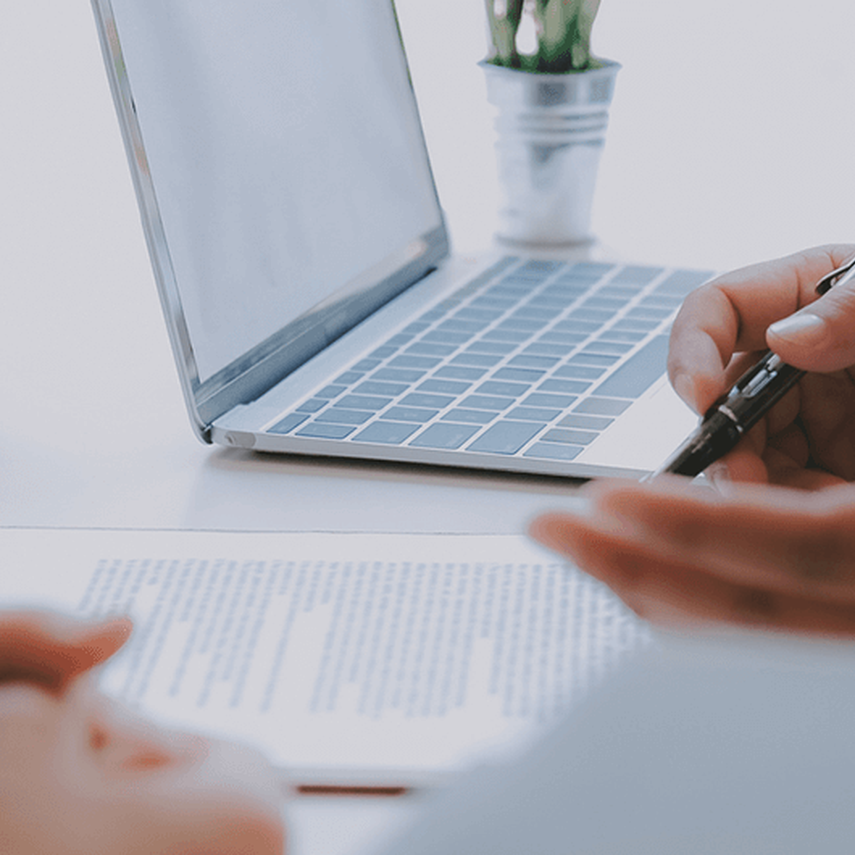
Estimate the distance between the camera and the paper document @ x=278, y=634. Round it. The estimated depth of the paper document @ x=278, y=634 from the camera is 52 cm.
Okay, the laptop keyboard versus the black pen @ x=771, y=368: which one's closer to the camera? Looking at the laptop keyboard and the black pen @ x=771, y=368, the camera sits closer to the black pen.
